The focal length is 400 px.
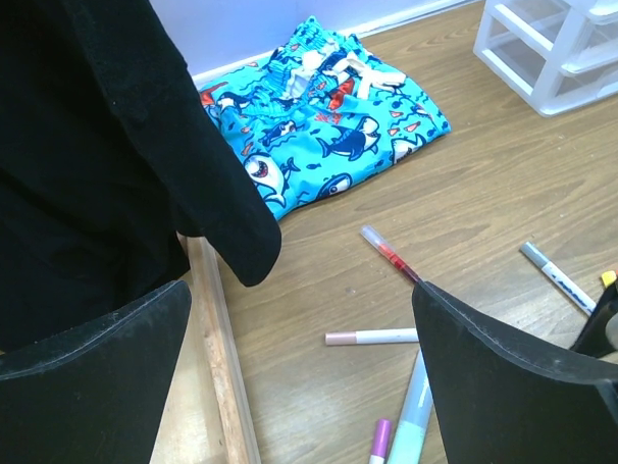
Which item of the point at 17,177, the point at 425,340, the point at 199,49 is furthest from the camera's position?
the point at 199,49

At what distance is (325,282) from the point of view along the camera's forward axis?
1.419ft

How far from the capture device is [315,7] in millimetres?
632

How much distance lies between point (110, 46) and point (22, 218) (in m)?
0.221

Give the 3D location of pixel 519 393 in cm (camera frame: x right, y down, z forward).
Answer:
(3.9, 3.0, 7.1)

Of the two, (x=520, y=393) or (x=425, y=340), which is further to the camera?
(x=425, y=340)

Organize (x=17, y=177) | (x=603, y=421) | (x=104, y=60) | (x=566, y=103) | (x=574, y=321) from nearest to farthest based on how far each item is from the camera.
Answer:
(x=603, y=421)
(x=104, y=60)
(x=17, y=177)
(x=574, y=321)
(x=566, y=103)

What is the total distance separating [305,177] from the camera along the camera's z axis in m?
0.466

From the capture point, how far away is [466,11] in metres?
0.659

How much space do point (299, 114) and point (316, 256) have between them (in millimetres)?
204

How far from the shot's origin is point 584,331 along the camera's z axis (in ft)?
0.735

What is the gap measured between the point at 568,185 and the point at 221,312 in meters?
0.422

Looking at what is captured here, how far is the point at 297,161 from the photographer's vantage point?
18.80 inches

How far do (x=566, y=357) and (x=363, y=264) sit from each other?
0.362 metres

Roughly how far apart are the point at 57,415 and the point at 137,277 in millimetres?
355

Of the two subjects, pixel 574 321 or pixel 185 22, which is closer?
pixel 574 321

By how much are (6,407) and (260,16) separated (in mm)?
659

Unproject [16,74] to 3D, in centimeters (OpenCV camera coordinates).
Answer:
(-16.3, -8.7, 22.5)

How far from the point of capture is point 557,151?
1.611 ft

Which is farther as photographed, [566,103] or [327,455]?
[566,103]

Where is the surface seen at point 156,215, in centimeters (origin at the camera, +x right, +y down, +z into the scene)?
(-13.4, -1.4, 35.4)

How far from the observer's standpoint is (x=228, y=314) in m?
0.423

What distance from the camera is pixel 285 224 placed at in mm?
477
